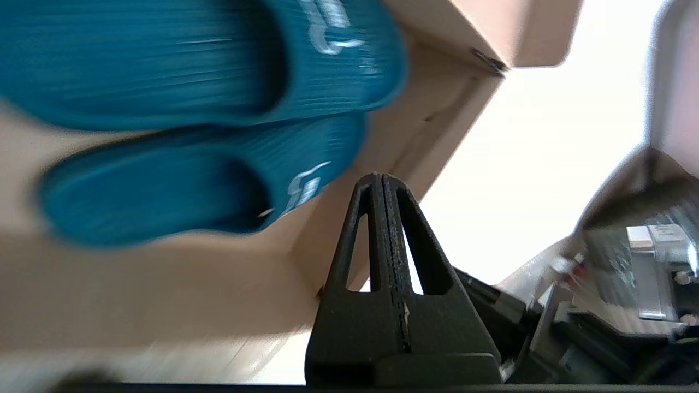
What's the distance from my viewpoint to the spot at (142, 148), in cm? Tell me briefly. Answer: Looks like 27.0 cm.
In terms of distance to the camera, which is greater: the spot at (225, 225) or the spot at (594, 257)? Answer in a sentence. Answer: The spot at (594, 257) is further.
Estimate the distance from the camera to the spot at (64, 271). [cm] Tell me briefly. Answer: Around 28.7 cm.
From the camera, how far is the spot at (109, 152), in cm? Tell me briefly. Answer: Looks like 27.0 cm.
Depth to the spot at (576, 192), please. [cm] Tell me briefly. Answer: Depth: 73.5 cm.
